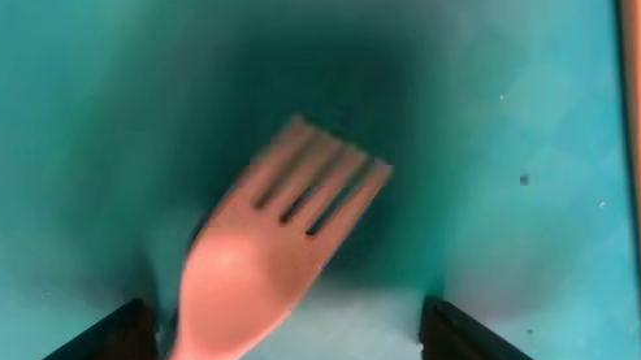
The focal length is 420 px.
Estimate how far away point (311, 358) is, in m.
0.10
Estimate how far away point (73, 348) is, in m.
0.07
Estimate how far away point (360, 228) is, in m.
0.09
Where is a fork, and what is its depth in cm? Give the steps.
Pixel: (286, 215)
Opposite edges: (199, 235), (295, 304)
Apparent span = sqrt((295 - 199)^2 + (304 - 235)^2) = 118 px
Physical span: about 2.5 cm
Depth = focal length * physical span / apparent span = 420 * 2.5 / 118 = 8.9 cm
